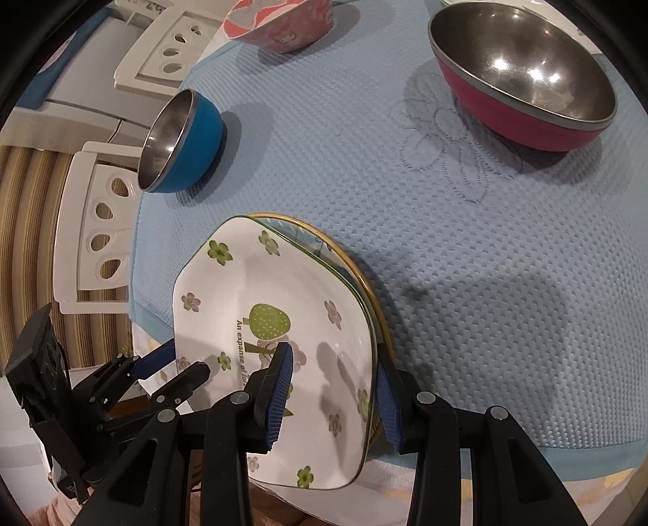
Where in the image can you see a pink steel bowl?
[522, 77]

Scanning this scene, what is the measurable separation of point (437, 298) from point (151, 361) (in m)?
0.224

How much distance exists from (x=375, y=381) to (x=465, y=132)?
144mm

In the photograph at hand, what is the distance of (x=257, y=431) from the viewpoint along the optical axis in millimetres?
62

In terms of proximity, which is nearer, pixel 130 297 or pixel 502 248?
pixel 502 248

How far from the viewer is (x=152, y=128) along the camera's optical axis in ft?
0.622

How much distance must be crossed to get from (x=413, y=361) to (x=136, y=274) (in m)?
0.394

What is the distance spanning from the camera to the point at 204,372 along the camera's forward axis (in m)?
0.150

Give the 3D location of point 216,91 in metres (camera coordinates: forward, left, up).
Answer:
(0.229, 0.141, 0.242)

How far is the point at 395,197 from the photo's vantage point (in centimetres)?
13.3

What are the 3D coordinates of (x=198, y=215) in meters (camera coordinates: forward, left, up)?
(0.219, 0.126, 0.063)

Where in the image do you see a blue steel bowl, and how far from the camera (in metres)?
(177, 141), 0.159 metres

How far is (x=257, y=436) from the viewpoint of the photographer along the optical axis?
60 millimetres

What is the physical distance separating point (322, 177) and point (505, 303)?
0.441 ft

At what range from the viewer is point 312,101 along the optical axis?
6.31 inches

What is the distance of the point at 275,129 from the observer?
0.176 meters

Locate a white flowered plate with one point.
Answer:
(259, 291)

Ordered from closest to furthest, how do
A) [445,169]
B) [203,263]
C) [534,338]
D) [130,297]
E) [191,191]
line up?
1. [534,338]
2. [445,169]
3. [203,263]
4. [191,191]
5. [130,297]

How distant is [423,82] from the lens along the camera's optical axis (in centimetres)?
12.0

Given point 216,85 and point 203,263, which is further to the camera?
point 216,85

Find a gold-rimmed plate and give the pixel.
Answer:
[343,257]
